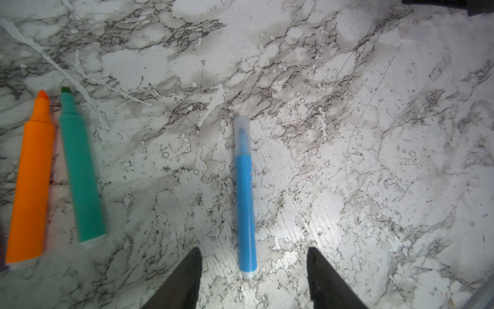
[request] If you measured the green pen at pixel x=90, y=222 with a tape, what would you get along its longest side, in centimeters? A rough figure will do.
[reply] I make the green pen at pixel x=90, y=222 about 12 centimeters.
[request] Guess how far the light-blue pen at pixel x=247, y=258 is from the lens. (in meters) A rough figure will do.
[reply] Looks like 0.15 meters.
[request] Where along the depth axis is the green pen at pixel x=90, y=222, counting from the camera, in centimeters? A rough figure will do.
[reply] 13 centimeters, roughly.
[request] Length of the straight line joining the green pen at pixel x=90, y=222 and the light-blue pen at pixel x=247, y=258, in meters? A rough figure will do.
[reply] Around 0.12 meters, point to point.
